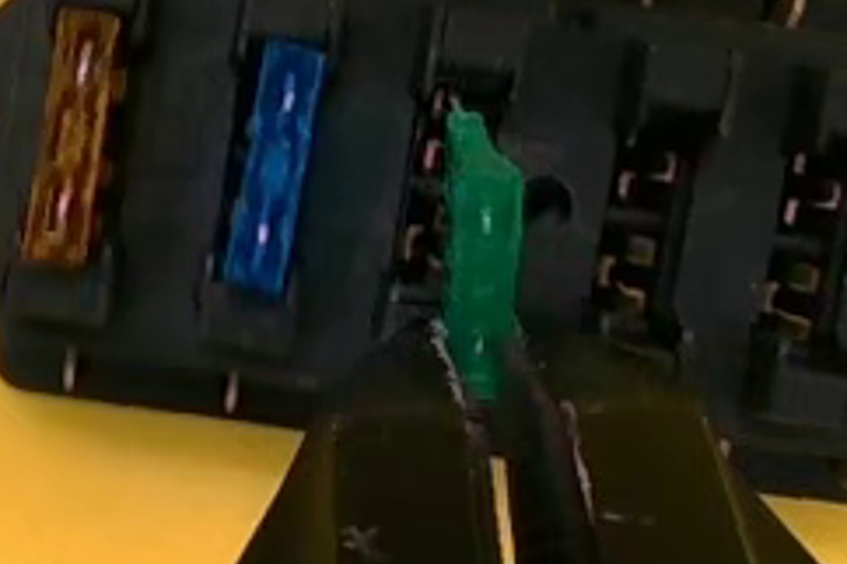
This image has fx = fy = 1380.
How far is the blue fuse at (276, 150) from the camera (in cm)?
11.3
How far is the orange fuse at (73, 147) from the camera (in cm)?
11.2
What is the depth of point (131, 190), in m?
0.118
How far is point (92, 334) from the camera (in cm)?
11.9
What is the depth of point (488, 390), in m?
0.101
